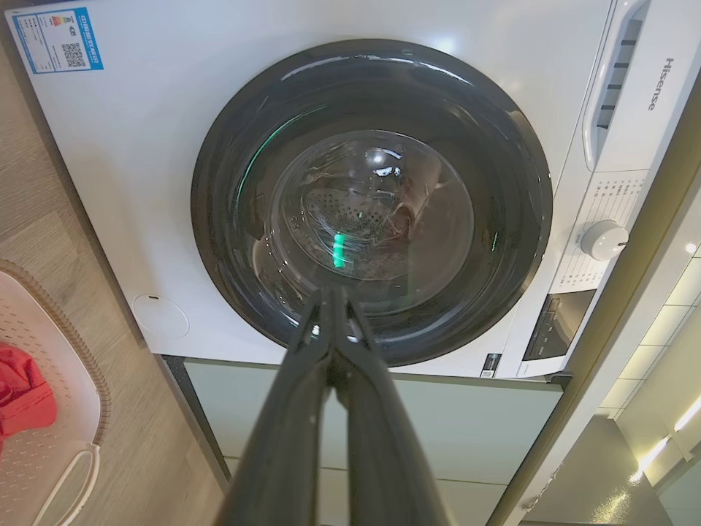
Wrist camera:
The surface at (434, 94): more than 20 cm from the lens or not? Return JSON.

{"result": true}

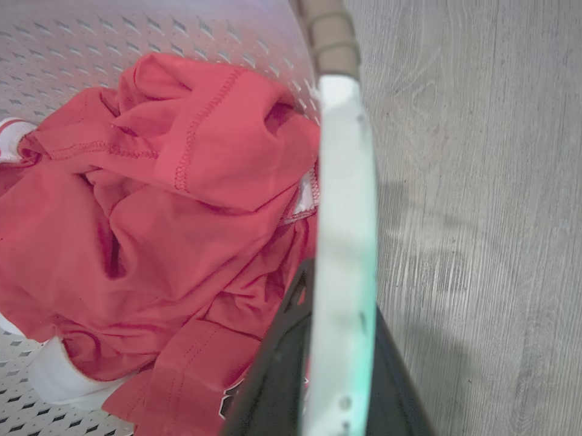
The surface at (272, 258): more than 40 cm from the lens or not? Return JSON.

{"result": false}

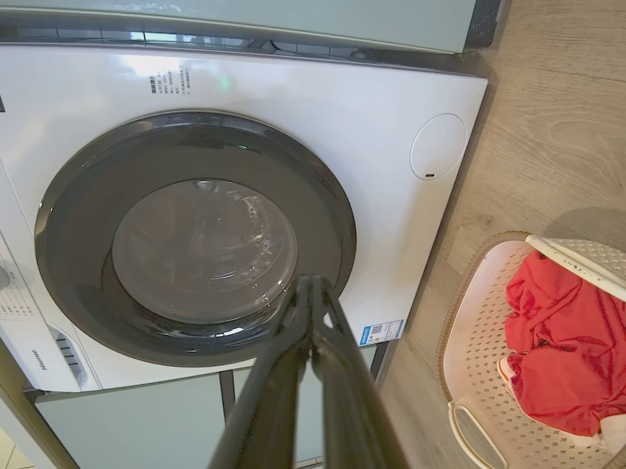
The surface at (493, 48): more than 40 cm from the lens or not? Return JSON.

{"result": true}

